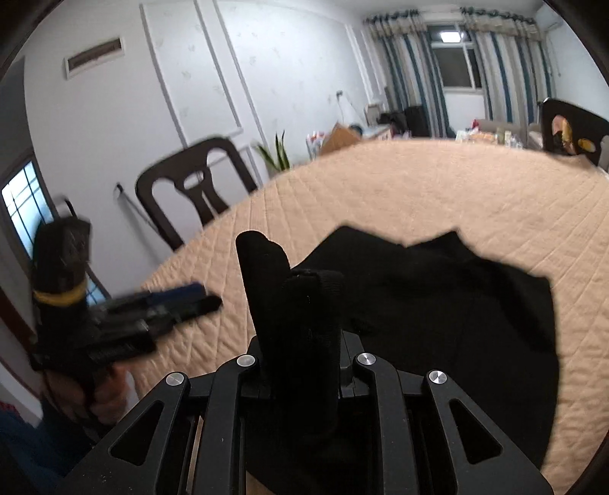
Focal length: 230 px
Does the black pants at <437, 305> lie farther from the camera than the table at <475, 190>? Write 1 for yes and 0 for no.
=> 0
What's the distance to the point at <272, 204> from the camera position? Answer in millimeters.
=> About 416 mm.
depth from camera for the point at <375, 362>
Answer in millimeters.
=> It's roughly 76 mm from the lens.
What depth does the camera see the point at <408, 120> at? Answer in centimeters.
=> Close to 312.1 cm.
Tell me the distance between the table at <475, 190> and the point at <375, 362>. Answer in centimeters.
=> I'd say 32.1 cm.
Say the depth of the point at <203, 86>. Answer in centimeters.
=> 118.5 cm from the camera.
